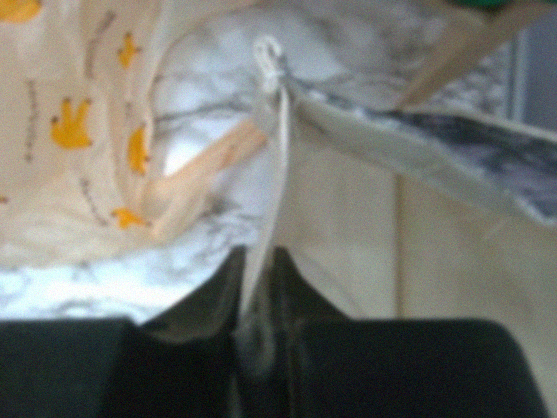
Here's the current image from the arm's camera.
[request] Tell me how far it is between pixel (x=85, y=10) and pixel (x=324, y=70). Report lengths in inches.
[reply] 10.0 in
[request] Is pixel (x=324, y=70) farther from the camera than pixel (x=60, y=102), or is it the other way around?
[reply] pixel (x=324, y=70)
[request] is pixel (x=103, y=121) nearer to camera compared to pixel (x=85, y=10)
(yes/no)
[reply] no
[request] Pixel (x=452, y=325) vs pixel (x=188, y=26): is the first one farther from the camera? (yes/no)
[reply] no
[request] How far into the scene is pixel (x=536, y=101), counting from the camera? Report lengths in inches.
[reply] 17.1 in
